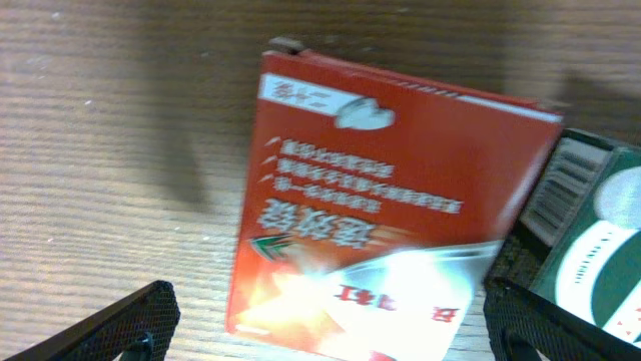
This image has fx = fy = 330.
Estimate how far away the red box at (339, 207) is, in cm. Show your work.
True size ~ 6.7 cm
Opposite edges: (247, 187), (499, 243)
Apparent size = sqrt((499 - 247)**2 + (243 - 187)**2) = 258 px
Distance from the camera = focal length * true size / apparent size = 330 * 6.7 / 258 = 8.6 cm
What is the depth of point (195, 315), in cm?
14.1
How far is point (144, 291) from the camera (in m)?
0.082
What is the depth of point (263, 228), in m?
0.088
